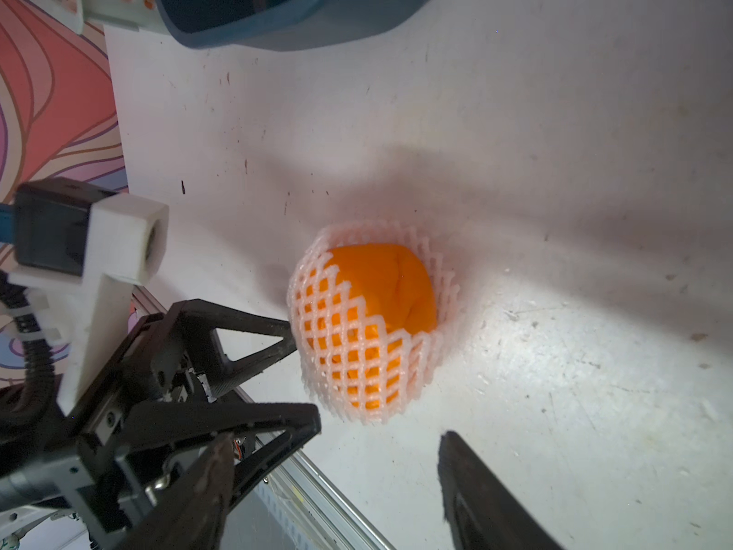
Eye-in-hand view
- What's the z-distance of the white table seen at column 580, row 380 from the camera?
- 13.9 cm
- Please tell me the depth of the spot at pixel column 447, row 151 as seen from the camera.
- 14.9 cm
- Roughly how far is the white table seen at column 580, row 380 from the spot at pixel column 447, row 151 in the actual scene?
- 11.0 cm
